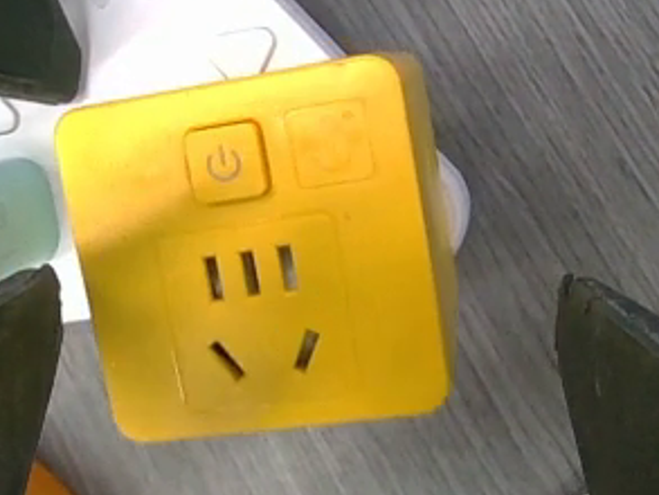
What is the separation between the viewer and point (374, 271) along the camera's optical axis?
5.06 inches

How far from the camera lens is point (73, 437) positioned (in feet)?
0.803

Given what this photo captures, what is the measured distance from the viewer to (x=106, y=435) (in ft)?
0.796

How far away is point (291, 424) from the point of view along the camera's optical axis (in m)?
0.134

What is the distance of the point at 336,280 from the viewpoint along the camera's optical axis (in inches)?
5.10

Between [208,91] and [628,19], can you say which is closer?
[208,91]

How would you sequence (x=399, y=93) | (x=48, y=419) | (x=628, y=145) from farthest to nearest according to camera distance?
(x=48, y=419) > (x=628, y=145) > (x=399, y=93)

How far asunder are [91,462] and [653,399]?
176 mm

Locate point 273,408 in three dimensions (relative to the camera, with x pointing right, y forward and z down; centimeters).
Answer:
(-0.8, 13.4, 2.4)

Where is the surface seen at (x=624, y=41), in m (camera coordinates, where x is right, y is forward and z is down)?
(0.075, 0.220, -0.052)

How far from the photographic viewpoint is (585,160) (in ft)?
0.726

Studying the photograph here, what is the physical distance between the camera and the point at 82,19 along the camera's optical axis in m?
0.205

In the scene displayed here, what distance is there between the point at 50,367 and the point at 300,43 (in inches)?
3.61

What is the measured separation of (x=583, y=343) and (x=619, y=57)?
0.111 meters

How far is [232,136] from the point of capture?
0.419ft

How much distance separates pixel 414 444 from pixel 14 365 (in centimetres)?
12.3

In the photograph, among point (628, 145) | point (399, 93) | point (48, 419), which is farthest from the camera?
point (48, 419)

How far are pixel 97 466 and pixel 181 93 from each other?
147mm

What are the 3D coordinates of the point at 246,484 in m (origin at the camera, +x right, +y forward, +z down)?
(-0.022, 0.235, 0.062)

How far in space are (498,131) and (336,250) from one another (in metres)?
0.110

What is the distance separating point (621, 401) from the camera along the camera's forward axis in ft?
0.388
